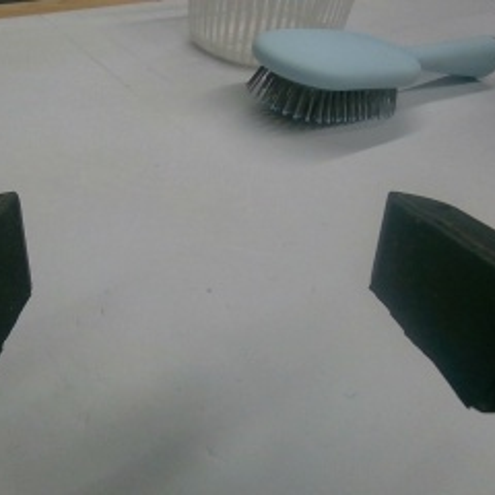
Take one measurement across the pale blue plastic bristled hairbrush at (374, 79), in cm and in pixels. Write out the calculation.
True span ≈ 4.8 cm
Endpoints: (373, 118), (376, 40)
Span in the image = sqrt((376 - 373)^2 + (118 - 40)^2) = 78 px
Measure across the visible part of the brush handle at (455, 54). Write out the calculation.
True span ≈ 2.4 cm
Endpoints: (453, 42), (459, 74)
Span in the image = sqrt((459 - 453)^2 + (74 - 42)^2) = 33 px
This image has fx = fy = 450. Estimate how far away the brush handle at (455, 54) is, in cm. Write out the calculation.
Depth = focal length * true span / span in the image = 450 * 2.4 / 33 = 32.7 cm
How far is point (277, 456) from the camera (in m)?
0.13
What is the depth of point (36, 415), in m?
0.13
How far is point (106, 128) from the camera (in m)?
0.26
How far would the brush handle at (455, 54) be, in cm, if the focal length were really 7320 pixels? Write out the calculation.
Depth = focal length * true span / span in the image = 7320 * 2.4 / 33 = 532.4 cm
